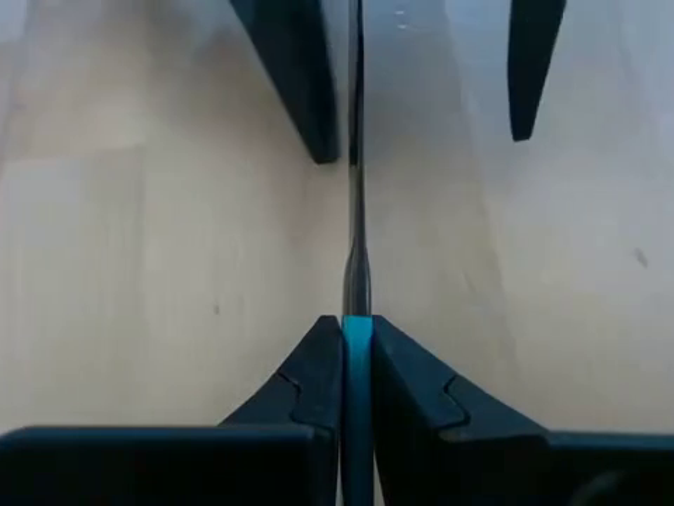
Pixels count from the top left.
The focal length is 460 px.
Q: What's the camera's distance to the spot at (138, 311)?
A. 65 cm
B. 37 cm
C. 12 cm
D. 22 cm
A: C.
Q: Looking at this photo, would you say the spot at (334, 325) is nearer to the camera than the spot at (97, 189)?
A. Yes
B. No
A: A.
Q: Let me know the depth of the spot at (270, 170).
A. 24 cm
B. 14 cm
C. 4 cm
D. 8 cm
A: B.
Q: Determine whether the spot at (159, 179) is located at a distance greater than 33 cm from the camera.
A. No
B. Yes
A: A.
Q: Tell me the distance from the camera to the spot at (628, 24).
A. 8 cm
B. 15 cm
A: B.
